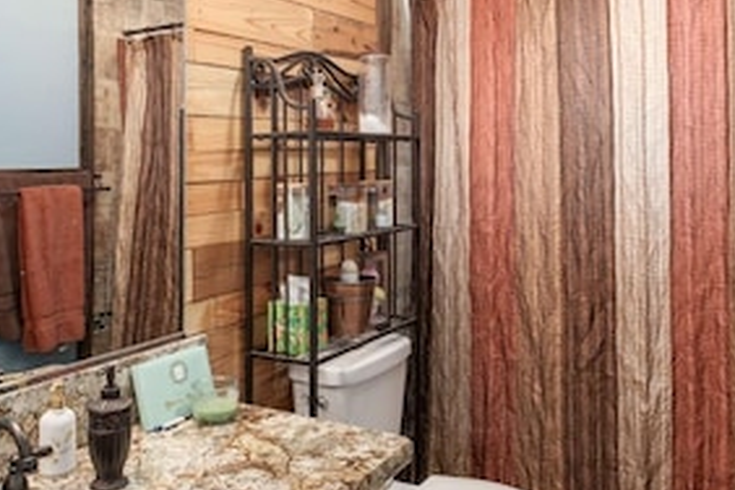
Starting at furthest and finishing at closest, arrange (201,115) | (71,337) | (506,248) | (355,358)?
(506,248) > (355,358) > (201,115) > (71,337)

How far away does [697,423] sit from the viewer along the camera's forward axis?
93.7 inches

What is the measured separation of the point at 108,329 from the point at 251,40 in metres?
0.87

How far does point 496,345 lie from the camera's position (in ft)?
8.63

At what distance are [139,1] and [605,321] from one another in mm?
1783

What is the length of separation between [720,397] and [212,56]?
6.04 feet

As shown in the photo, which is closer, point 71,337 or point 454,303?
point 71,337

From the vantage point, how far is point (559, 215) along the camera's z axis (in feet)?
8.15

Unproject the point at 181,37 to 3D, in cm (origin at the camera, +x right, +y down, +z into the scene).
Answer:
(-46, -51, 169)

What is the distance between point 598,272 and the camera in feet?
8.05

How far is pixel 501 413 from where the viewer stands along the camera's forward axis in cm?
265

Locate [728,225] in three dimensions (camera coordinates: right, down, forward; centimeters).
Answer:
(110, -7, 227)

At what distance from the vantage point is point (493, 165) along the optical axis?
258 cm

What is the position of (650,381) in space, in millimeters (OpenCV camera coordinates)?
(900, 421, 2418)

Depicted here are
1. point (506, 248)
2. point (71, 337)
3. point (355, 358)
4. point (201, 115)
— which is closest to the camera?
point (71, 337)

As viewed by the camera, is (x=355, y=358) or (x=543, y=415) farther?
(x=543, y=415)

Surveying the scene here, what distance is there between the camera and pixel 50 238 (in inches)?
56.0

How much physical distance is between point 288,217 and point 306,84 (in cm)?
42

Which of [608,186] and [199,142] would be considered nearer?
[199,142]

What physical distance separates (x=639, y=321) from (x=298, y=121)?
4.18 ft

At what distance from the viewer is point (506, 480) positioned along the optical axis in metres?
2.67

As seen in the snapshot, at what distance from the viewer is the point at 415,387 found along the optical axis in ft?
8.99

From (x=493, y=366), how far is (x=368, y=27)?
1287 mm
